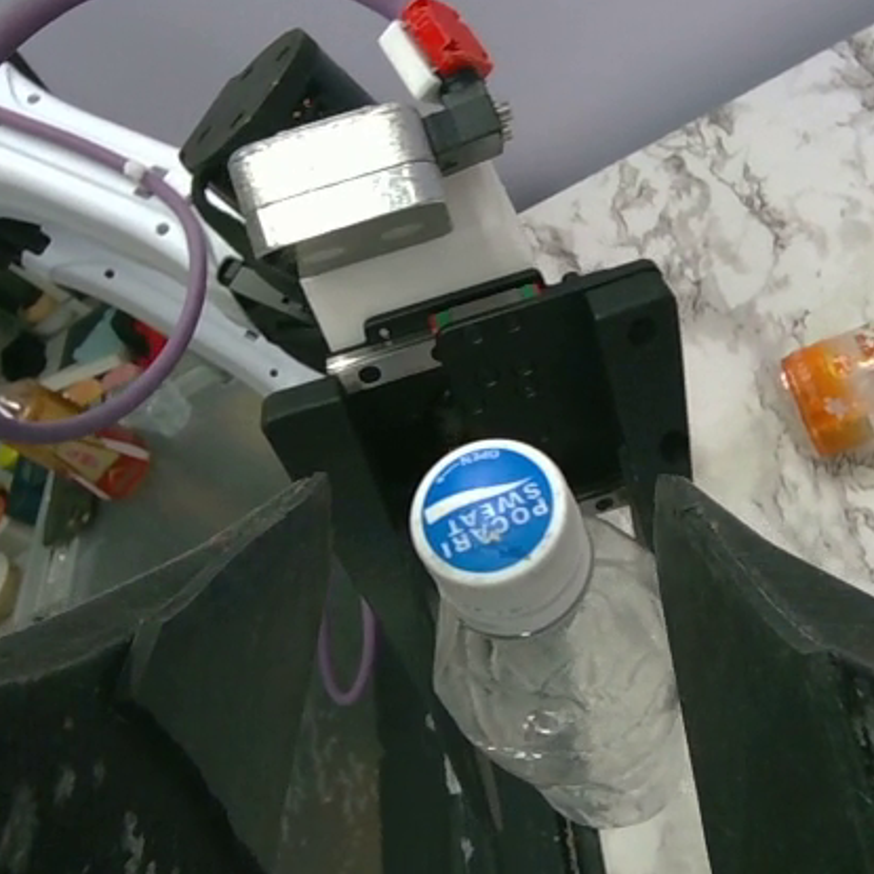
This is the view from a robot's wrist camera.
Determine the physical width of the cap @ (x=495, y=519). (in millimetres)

28 millimeters

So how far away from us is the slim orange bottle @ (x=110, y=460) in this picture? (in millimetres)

841 millimeters

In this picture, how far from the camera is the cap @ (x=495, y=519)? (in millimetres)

146 millimeters

